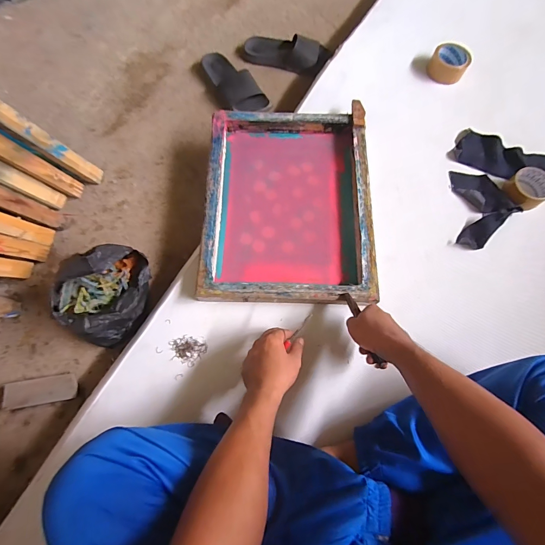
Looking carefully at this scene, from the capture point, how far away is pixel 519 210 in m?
0.709

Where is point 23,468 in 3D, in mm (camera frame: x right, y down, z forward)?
(-479, 375, 620)

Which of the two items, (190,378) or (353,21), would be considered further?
(353,21)

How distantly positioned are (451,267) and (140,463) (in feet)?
2.156

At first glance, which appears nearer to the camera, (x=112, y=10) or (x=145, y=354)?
(x=145, y=354)

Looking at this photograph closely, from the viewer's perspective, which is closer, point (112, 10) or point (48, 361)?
point (48, 361)

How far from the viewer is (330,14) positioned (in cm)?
100.4

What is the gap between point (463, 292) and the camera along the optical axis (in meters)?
0.663

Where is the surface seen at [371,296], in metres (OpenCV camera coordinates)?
(0.191, 0.046, 0.625)

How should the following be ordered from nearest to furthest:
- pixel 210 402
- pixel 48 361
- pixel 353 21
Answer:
pixel 210 402 → pixel 48 361 → pixel 353 21

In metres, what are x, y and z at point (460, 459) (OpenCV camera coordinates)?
(0.209, 0.208, 0.360)

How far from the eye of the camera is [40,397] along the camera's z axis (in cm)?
61.5

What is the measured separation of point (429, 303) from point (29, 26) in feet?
4.446

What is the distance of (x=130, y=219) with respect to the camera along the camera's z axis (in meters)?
0.782

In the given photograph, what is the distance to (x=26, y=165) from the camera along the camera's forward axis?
633 mm

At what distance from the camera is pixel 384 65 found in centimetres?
85.6

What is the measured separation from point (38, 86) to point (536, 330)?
133.7 cm

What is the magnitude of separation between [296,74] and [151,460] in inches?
38.19

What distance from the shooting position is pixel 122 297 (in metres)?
0.608

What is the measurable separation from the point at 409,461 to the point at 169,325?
468 millimetres

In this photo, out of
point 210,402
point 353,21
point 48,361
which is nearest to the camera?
point 210,402

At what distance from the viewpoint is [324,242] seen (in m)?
0.693

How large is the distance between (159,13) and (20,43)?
1.354 feet
